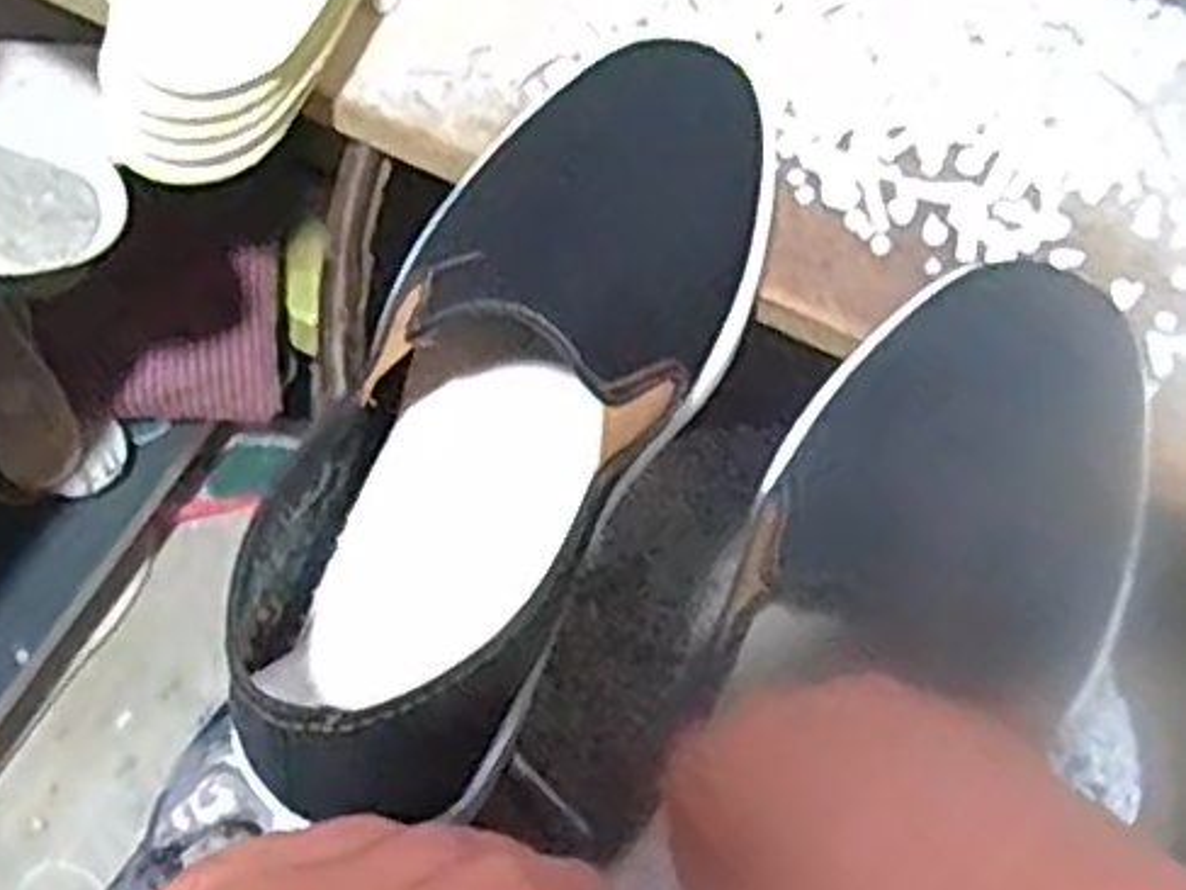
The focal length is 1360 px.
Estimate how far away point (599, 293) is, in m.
0.333
